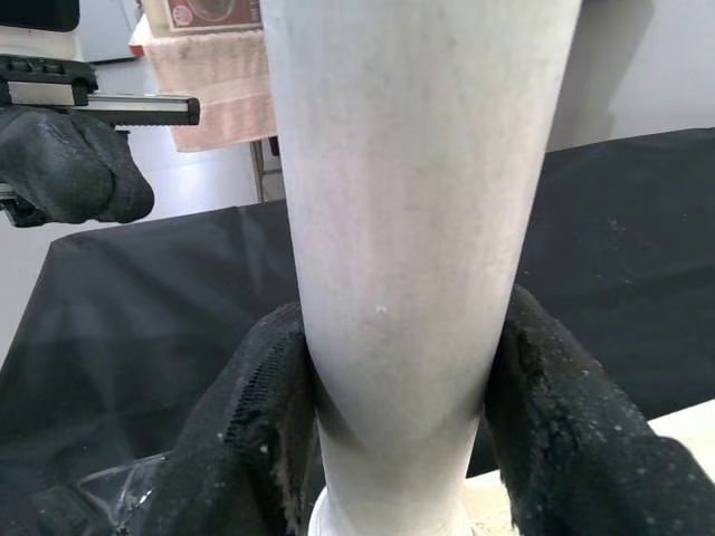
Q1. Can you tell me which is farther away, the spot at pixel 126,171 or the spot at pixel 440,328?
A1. the spot at pixel 126,171

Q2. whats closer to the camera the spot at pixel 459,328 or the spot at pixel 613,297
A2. the spot at pixel 459,328

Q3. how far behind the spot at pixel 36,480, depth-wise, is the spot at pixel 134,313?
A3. 7.6 centimetres

